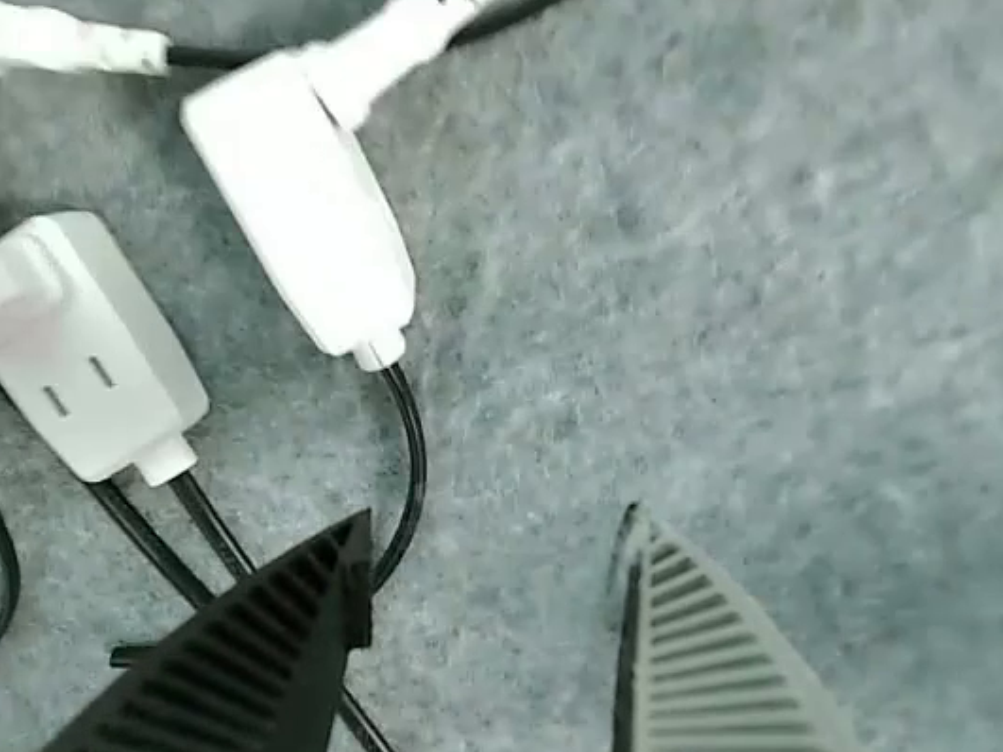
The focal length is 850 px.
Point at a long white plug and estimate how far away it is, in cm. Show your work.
Position in the image: (50, 305)
Edge pixels: (11, 399), (107, 229)
Apparent span = sqrt((107 - 11)^2 + (399 - 229)^2) = 195 px
Real span ≈ 3.8 cm
Depth = focal length * real span / apparent span = 850 * 3.8 / 195 = 16.6 cm
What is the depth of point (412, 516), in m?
0.178
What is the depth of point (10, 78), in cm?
17.1
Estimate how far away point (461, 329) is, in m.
0.172
